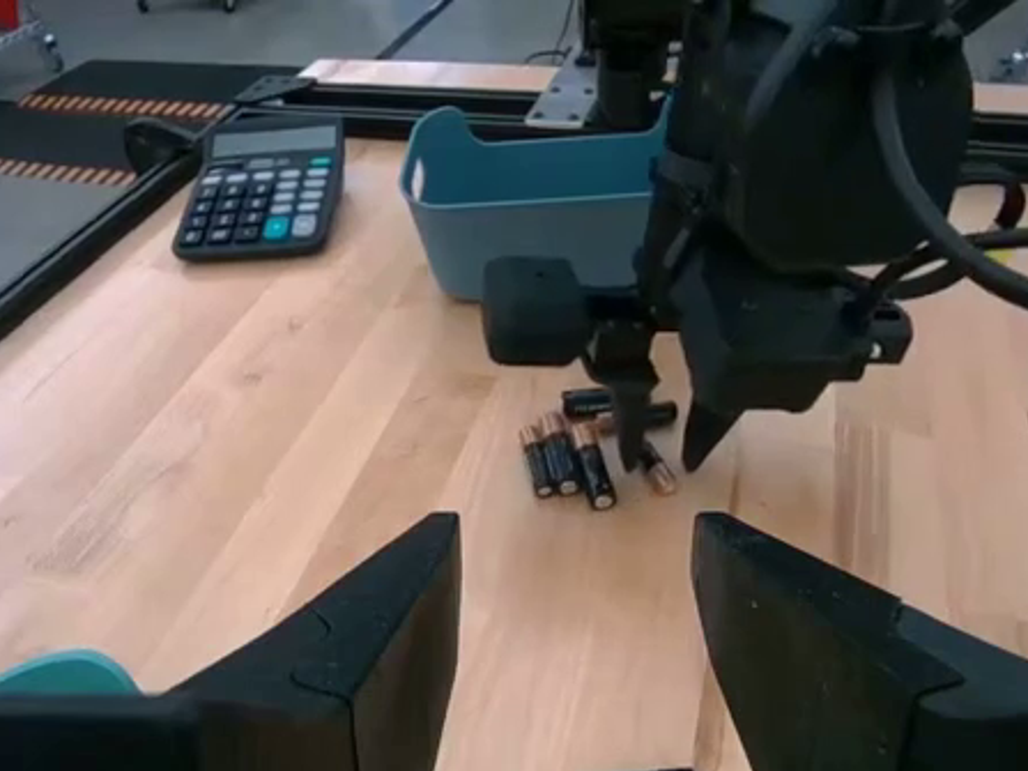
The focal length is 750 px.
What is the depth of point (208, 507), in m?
0.39
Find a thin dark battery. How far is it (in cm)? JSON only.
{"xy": [559, 456], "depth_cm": 37.5}
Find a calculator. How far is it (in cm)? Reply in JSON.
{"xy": [267, 187], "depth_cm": 58.1}
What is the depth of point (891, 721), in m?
0.06
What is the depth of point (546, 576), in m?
0.34
